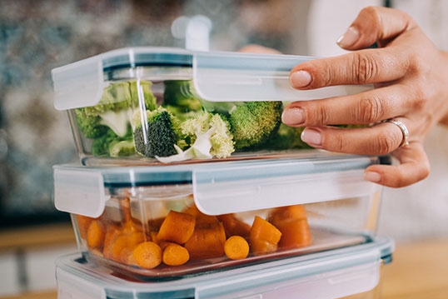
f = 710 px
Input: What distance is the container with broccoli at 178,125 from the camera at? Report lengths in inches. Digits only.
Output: 16
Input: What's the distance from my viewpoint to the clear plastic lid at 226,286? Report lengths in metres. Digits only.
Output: 0.41
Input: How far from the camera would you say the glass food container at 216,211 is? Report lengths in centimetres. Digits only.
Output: 40
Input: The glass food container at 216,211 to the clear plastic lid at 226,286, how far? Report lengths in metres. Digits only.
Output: 0.04
